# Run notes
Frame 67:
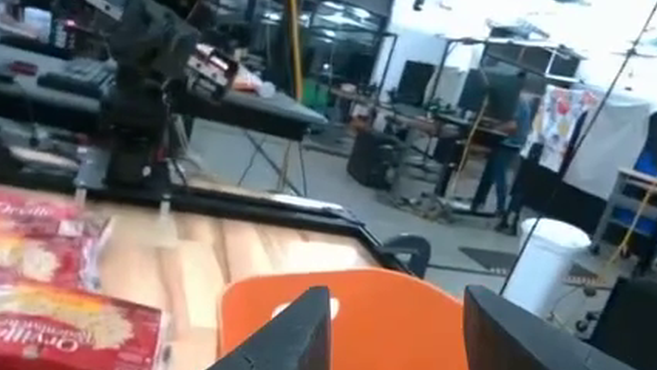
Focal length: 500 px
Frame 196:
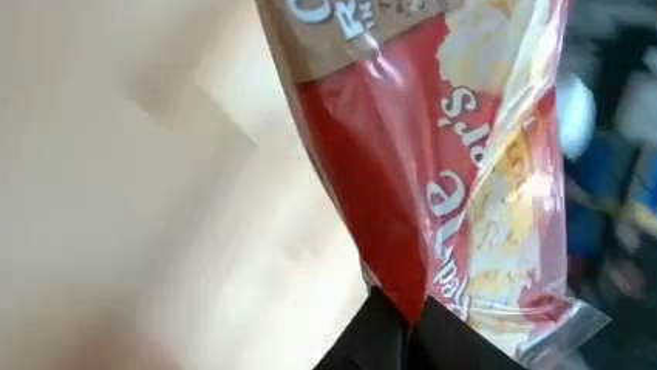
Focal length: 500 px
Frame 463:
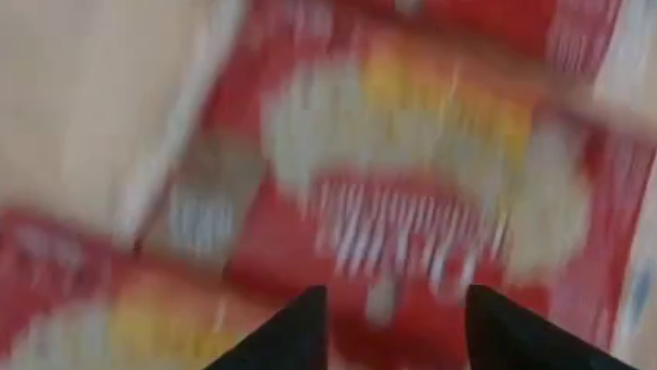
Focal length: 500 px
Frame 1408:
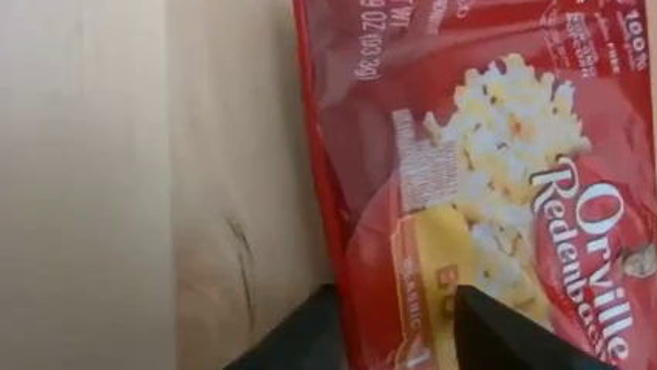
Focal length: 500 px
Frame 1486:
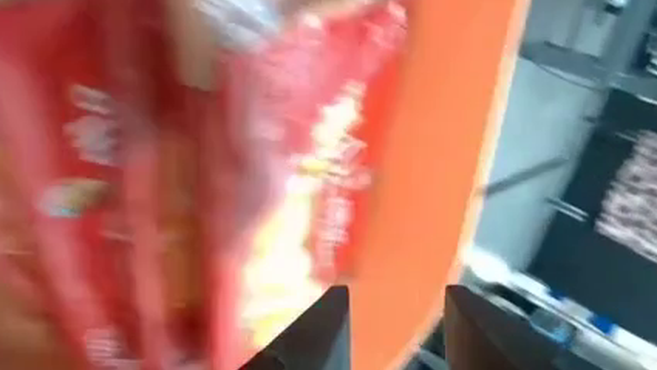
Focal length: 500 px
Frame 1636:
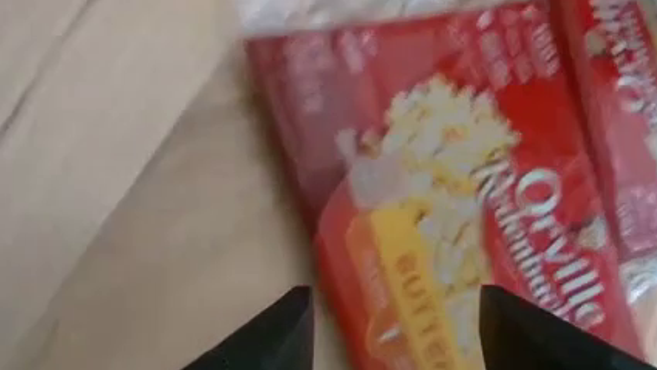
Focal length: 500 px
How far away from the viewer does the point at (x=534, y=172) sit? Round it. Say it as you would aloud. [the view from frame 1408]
eleven centimetres

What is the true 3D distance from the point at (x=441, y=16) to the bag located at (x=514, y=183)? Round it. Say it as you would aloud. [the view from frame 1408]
four centimetres

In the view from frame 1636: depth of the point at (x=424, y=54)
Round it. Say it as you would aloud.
fourteen centimetres

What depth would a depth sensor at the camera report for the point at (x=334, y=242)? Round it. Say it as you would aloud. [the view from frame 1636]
twelve centimetres

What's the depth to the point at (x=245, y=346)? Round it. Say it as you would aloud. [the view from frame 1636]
seven centimetres

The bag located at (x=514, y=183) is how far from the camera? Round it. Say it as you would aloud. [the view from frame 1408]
eleven centimetres

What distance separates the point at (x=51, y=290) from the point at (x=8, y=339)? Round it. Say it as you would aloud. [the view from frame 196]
two centimetres

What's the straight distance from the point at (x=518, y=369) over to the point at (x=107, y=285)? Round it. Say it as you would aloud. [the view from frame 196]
eighteen centimetres

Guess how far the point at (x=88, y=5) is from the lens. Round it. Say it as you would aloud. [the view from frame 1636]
eleven centimetres

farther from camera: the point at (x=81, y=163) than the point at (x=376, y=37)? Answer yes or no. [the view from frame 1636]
no

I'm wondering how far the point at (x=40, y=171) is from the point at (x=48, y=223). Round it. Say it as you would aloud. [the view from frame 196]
two centimetres

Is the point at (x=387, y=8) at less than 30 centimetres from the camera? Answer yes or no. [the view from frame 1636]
yes

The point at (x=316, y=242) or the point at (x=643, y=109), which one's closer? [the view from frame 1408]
the point at (x=316, y=242)

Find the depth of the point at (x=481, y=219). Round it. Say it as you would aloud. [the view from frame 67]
four hundred ninety-four centimetres

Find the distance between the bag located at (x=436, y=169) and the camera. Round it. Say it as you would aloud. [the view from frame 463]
seventeen centimetres

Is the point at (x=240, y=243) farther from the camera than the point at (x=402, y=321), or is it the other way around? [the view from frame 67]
the point at (x=240, y=243)

